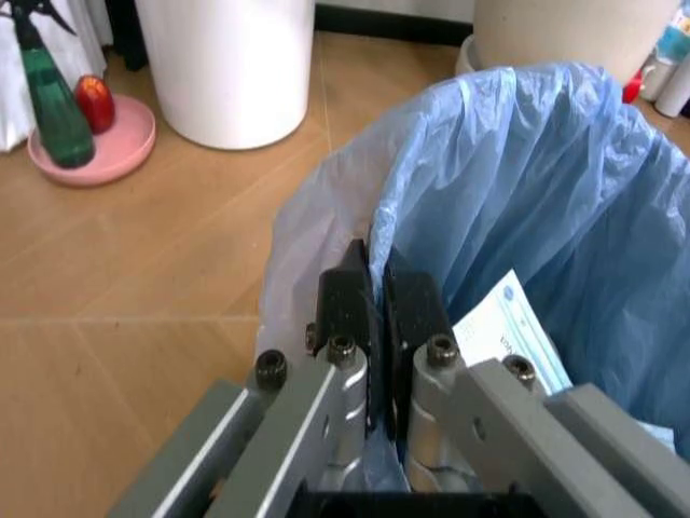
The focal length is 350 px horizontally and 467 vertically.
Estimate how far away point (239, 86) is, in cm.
65.2
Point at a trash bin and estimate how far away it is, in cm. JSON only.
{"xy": [231, 59], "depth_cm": 62.2}
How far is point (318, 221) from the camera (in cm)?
17.3
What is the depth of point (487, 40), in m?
0.804
